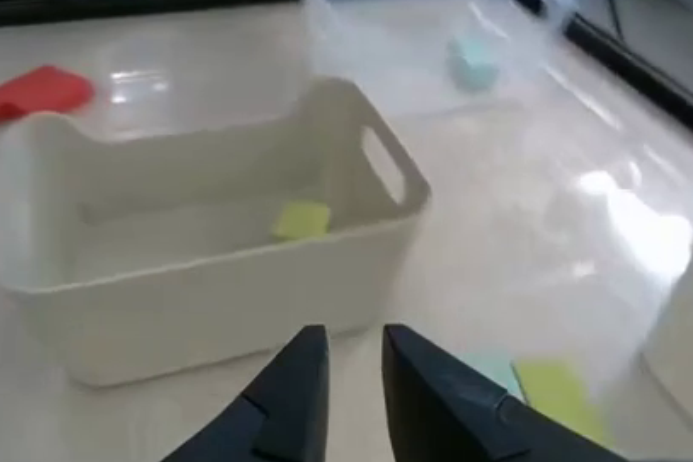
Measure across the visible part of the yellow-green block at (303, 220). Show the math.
True size: about 2.9 cm
Endpoints: (278, 220), (329, 220)
Apparent size = 329 - 278 = 51 px
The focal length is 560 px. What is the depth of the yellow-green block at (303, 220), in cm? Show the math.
Depth = focal length * true size / apparent size = 560 * 2.9 / 51 = 31.8 cm
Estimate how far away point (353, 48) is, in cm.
54.0
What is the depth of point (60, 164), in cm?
31.4
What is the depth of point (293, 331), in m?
0.279
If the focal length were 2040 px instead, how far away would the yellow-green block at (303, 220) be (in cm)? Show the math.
Depth = focal length * true size / apparent size = 2040 * 2.9 / 51 = 116.0 cm
